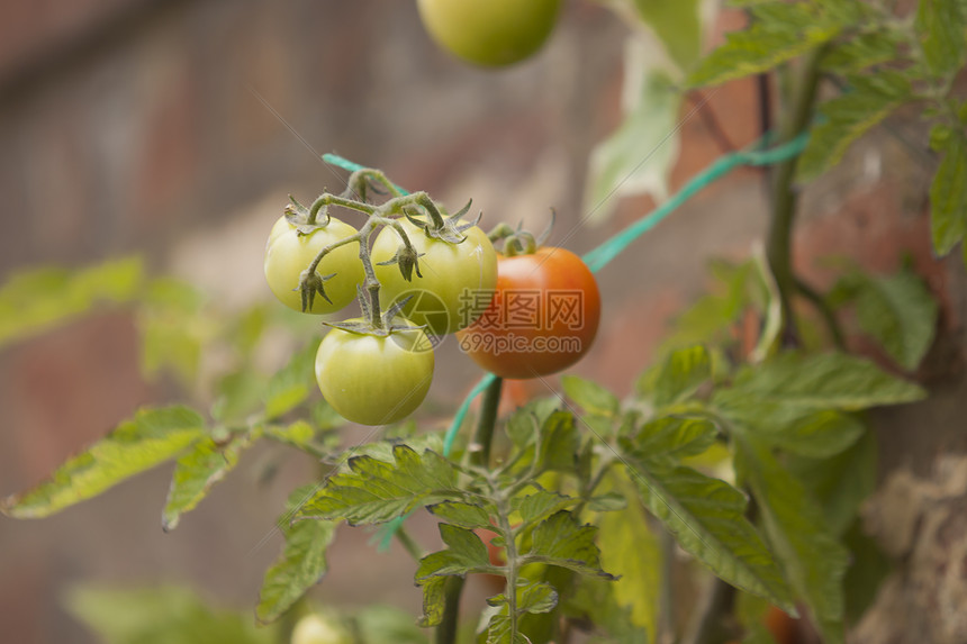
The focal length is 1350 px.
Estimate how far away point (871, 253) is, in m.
0.764
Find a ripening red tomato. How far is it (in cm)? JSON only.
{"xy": [535, 316], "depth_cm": 47.6}
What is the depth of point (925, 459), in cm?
70.0
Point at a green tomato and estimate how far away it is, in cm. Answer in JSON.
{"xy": [440, 279], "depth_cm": 43.7}
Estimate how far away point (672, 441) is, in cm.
50.3
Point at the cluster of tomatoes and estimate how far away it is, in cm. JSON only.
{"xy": [430, 307], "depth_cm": 44.6}
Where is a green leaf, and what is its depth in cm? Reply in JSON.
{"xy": [816, 383], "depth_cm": 58.3}
